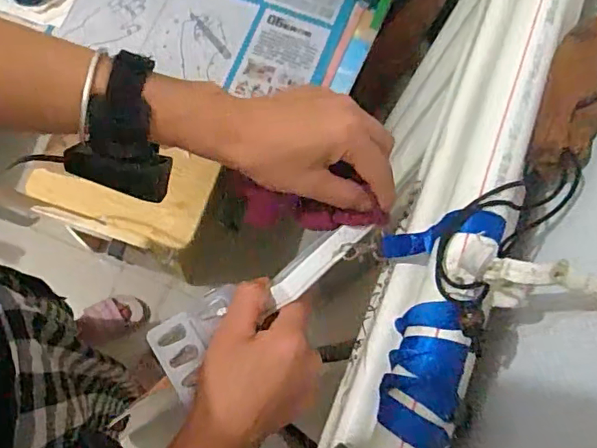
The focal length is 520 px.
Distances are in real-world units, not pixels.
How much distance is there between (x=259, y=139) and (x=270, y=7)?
0.62 meters

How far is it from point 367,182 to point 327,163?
0.04 meters

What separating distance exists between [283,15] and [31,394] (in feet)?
2.30

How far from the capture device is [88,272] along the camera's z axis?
122.3 centimetres

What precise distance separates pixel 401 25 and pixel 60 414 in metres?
0.76

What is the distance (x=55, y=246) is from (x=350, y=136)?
3.638ft

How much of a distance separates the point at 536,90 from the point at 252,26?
24.90 inches

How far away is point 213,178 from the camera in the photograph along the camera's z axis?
918 mm

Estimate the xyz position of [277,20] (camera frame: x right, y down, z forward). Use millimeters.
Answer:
(-36, -337, 865)

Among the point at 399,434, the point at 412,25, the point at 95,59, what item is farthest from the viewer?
the point at 412,25

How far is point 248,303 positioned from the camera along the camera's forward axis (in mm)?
345

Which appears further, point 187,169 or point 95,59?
point 187,169

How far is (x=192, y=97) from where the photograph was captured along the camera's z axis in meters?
0.31

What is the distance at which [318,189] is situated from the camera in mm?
350

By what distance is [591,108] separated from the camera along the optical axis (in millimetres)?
336

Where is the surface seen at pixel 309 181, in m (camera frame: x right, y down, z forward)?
(0.006, -0.028, 0.344)

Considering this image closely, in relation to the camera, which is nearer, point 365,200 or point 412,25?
point 365,200

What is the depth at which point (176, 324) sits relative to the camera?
35.5 cm

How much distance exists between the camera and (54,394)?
0.46 m

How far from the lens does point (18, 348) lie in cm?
39.0

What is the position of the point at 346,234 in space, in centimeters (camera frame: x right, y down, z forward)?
(3.3, 0.8, 38.0)

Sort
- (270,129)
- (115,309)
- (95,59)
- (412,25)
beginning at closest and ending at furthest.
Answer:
(95,59)
(270,129)
(412,25)
(115,309)

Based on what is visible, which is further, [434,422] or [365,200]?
[365,200]
